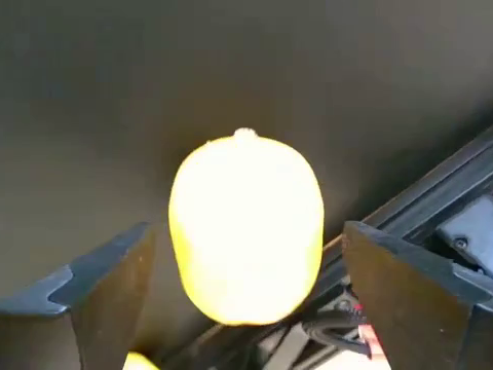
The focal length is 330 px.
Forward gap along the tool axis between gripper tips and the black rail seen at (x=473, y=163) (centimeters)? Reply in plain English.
The along-axis distance from the fingertips to the black rail seen at (x=473, y=163) works out to 5.7 centimeters.

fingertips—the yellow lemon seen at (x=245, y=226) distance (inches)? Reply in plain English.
Right now, the yellow lemon seen at (x=245, y=226) is 0.6 inches from the gripper tips.

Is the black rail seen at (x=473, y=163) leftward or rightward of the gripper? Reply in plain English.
With respect to the fingers, the black rail seen at (x=473, y=163) is located on the right.

